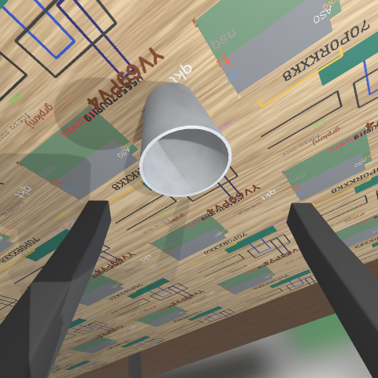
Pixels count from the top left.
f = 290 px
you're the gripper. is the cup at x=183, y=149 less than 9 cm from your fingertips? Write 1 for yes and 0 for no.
0
